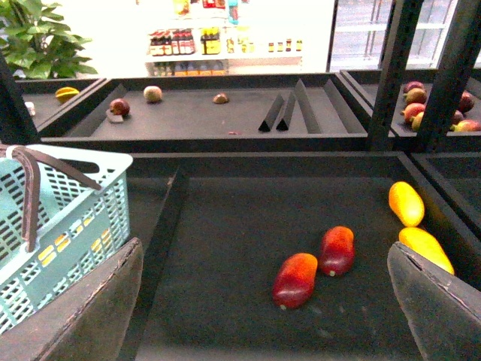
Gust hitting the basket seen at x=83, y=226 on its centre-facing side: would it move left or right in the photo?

Left

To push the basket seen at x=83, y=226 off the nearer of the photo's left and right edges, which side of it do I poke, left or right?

Right

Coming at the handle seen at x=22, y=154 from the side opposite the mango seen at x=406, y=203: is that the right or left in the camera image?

Left

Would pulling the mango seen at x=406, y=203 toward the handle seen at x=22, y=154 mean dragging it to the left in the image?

Yes

